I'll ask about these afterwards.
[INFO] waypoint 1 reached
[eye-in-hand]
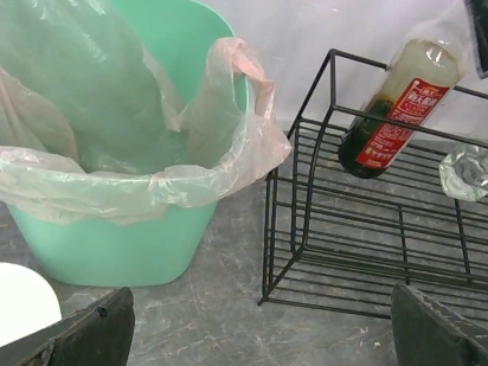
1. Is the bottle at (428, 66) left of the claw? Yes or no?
no
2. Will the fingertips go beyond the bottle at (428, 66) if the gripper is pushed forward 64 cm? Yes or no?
yes
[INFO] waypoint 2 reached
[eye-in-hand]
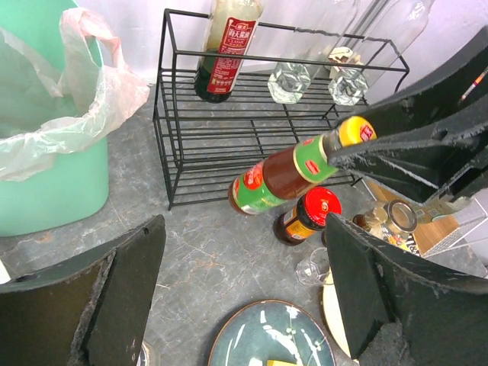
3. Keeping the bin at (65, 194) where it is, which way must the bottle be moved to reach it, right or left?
left
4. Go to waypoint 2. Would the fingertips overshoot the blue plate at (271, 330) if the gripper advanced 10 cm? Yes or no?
yes
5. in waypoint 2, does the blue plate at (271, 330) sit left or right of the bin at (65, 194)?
right
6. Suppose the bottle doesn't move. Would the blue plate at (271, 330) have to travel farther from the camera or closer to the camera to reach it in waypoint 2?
closer
